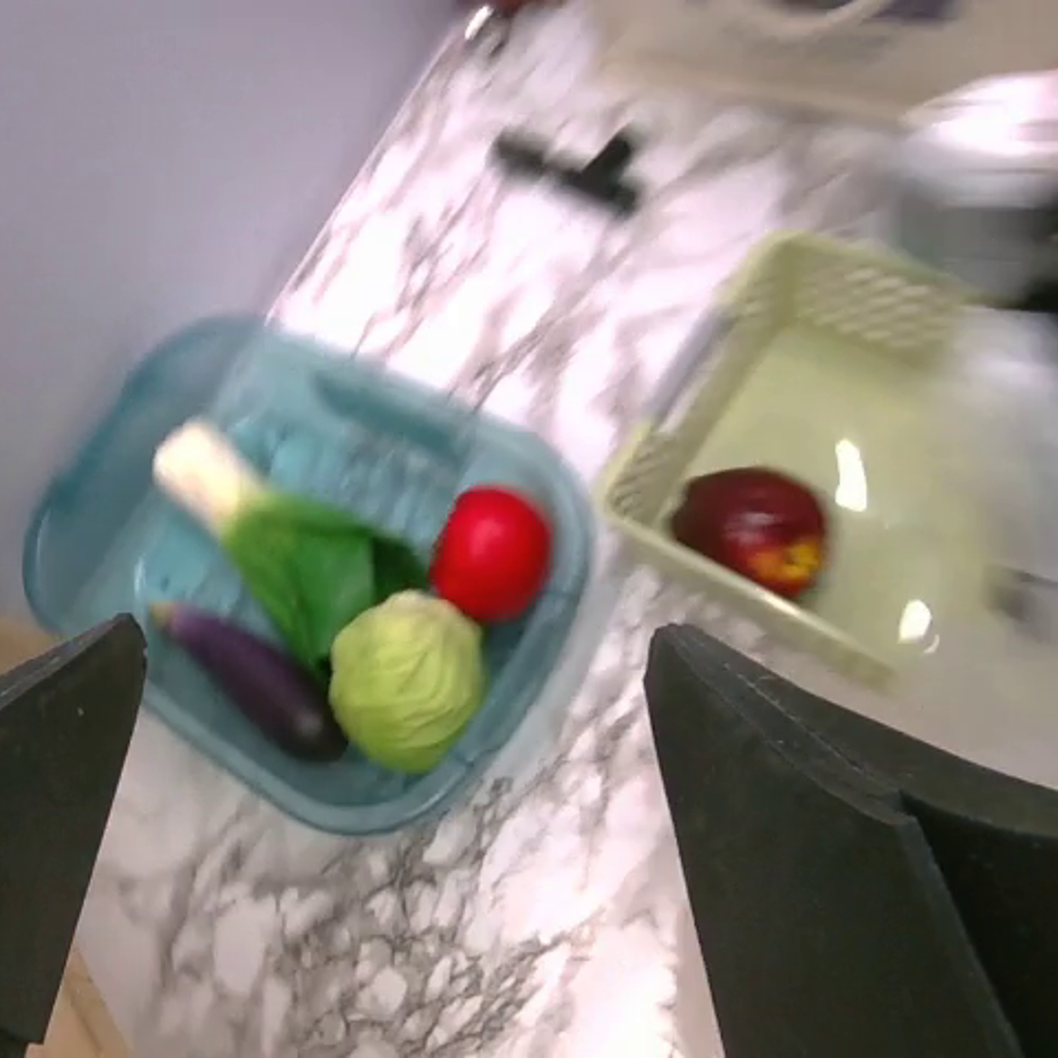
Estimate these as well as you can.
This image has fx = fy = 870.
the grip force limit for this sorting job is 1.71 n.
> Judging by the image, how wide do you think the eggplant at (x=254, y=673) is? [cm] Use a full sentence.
The real-world width of the eggplant at (x=254, y=673) is close to 4.3 cm.
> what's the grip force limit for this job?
the grip force limit is 1.71 n.
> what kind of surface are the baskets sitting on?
they're on a white surface with a grey marble pattern.
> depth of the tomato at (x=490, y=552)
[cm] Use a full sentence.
The camera is separated from the tomato at (x=490, y=552) by 48.9 cm.
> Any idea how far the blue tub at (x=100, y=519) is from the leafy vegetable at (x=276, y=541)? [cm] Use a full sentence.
Taking depth into account, the blue tub at (x=100, y=519) and the leafy vegetable at (x=276, y=541) are 17.6 cm apart.
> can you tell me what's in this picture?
a blue basket holding several vegetables sits near a pale yellow-green basket with a dark red fruit in it, with dark gripper fingers at the edges of the view.
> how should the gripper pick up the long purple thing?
close the jaws gently across its narrow width near the middle, so it doesn't slip or get squashed.
